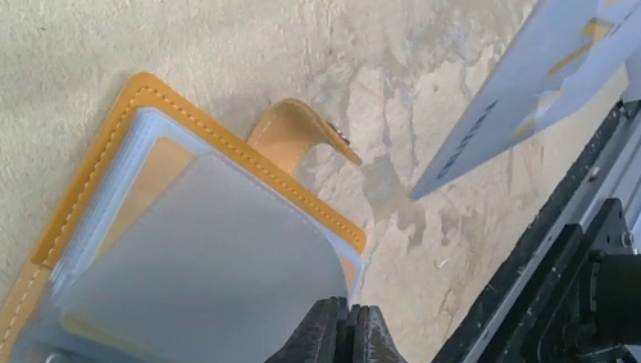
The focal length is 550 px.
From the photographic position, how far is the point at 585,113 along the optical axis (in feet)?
1.401

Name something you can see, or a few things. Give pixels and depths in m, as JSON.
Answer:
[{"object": "mustard-yellow leather card holder", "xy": [213, 246], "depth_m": 0.170}]

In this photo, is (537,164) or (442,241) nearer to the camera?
(442,241)

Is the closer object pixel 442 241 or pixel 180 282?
pixel 180 282

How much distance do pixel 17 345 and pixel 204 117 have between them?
0.078 metres

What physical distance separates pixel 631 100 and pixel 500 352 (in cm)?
38.1

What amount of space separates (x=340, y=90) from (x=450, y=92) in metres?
0.083

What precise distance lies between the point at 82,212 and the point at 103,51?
4.4cm

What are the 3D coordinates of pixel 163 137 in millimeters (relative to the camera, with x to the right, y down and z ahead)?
(-43, -12, 161)

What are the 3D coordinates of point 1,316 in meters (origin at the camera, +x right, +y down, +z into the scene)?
(-0.073, 0.031, 0.132)

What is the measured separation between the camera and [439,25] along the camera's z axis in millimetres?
281

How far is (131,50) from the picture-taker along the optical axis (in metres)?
0.163

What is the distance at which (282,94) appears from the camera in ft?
0.662

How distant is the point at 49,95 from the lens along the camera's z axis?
0.147m

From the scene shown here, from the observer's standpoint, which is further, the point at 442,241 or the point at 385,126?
the point at 442,241

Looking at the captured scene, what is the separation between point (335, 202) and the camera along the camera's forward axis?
21.4 cm

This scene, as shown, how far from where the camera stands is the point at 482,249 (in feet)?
0.954

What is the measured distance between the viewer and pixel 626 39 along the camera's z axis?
0.090 metres
